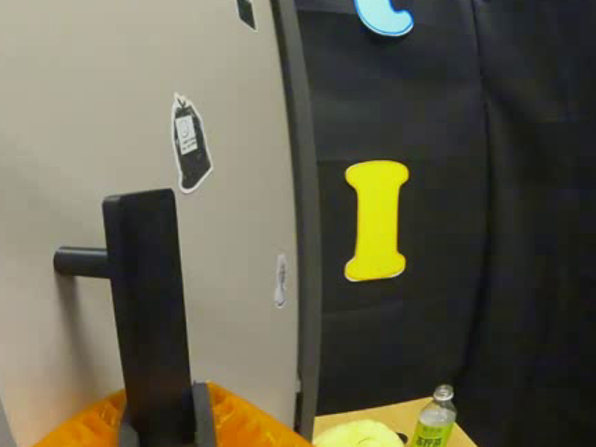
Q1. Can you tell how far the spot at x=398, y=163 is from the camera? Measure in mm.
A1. 1026

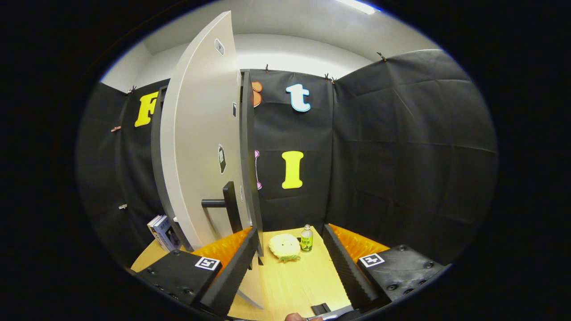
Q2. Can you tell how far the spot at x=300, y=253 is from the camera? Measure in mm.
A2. 629

